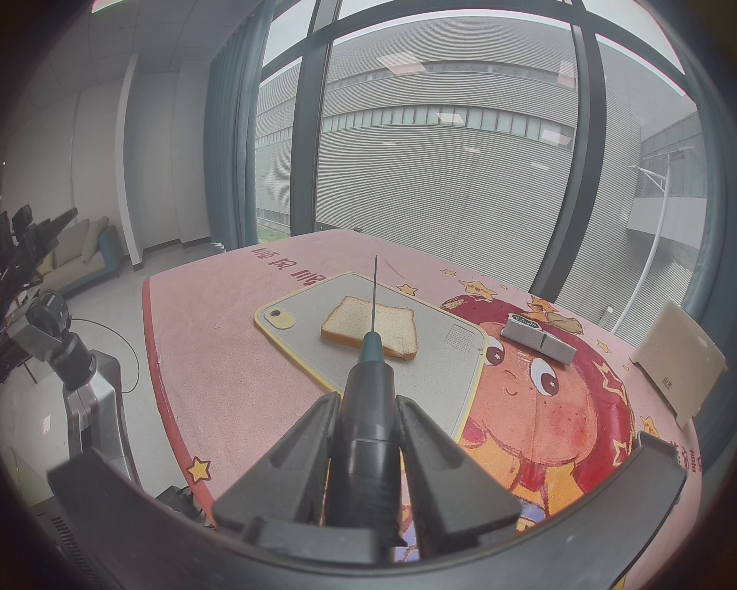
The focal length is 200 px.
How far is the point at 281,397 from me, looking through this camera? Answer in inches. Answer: 6.1in
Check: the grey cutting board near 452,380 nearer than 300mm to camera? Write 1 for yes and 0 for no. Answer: 1
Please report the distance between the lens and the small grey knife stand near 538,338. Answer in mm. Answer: 229mm
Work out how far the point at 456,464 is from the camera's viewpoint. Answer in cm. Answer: 4.4cm
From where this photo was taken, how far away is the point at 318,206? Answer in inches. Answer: 53.7in
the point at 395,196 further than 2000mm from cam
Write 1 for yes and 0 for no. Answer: 0
